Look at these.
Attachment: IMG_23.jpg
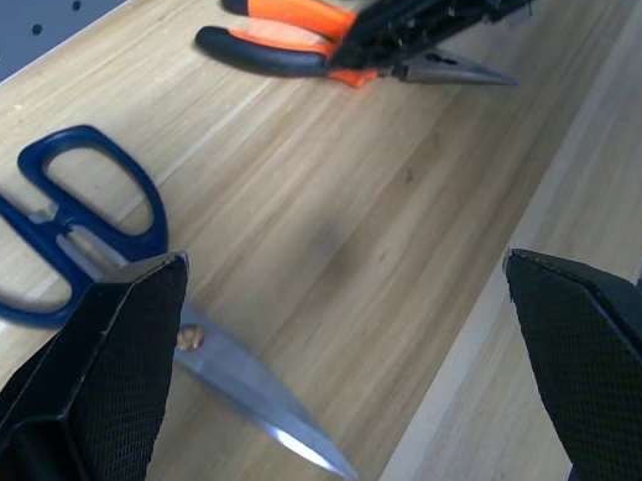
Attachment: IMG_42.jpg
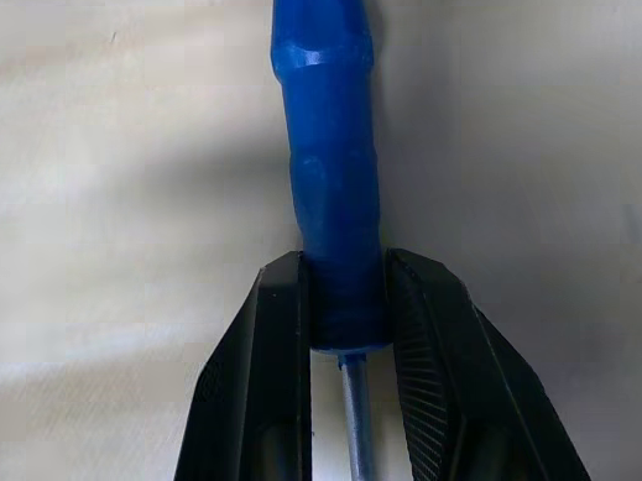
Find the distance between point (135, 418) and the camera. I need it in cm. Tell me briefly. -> Looks like 10.7 cm.
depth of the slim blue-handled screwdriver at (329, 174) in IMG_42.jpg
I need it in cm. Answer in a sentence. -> It's roughly 9.0 cm from the lens.
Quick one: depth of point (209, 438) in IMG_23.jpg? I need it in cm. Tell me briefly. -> Around 16.4 cm.
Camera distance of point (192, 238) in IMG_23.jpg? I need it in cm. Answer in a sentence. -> Its depth is about 19.9 cm.
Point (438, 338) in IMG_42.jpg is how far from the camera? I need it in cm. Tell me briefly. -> Maybe 6.8 cm.
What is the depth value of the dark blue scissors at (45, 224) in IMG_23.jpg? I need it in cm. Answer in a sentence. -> The depth is 18.2 cm.
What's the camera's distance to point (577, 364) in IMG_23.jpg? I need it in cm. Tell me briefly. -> Depth: 7.9 cm.
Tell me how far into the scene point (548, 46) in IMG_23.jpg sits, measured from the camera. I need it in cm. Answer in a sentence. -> It's 28.3 cm away.
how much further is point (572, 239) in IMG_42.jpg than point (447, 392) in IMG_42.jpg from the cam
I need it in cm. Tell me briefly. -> Close to 4.1 cm.
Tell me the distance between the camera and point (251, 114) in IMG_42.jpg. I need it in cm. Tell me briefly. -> About 11.1 cm from the camera.
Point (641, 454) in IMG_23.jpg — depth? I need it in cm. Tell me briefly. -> Approximately 6.4 cm.
